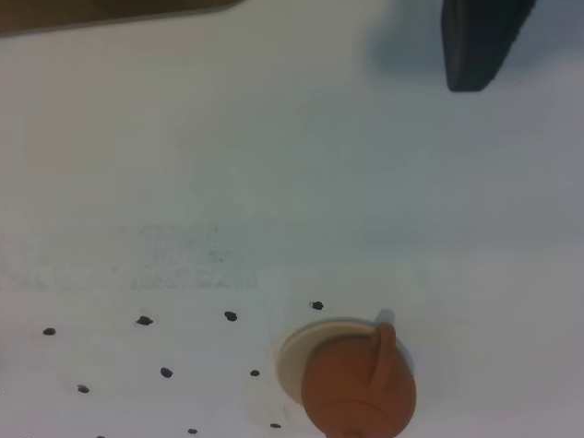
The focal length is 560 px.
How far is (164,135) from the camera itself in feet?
0.65

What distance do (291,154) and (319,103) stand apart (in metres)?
0.02

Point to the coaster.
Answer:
[297, 351]

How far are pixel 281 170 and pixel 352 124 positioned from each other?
0.03 metres

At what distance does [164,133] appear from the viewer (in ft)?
0.65

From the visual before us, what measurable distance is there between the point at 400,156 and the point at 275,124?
4.5 centimetres

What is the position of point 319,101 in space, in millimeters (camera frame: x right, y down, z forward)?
(9, -39, 185)

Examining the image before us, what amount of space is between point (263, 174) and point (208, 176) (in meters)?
0.02

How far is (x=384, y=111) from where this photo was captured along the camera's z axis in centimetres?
18.4

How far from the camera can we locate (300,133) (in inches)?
7.58

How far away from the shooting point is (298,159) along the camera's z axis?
19.9 cm

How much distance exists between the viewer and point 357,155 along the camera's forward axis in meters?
0.20

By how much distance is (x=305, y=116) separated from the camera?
188 mm

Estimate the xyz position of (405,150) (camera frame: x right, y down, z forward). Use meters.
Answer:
(0.039, -0.023, 0.192)

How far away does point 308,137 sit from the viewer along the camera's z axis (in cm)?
19.3
